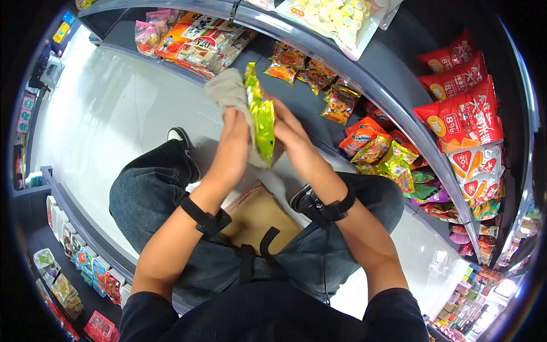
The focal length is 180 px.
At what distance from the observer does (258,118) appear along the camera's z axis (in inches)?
9.23

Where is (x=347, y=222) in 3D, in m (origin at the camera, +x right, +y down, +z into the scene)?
(0.121, 0.089, 0.278)

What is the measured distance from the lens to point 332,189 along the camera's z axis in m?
0.28

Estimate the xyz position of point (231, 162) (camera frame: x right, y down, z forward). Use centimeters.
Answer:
(-6.8, -1.2, 24.4)

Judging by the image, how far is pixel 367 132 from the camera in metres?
0.54

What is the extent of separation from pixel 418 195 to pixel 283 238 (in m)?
0.63

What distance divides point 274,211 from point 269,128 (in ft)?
1.06

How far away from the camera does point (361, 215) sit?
271mm

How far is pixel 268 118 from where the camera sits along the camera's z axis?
0.23 metres

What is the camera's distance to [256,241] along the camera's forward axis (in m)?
0.51

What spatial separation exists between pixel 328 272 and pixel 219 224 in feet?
0.93

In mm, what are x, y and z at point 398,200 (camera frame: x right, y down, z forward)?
(266, 65, 319)

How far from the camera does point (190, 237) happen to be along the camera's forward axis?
0.24 meters

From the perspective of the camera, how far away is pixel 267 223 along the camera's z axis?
513 mm

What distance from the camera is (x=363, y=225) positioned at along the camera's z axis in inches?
10.61

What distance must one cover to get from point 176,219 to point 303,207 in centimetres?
22.5
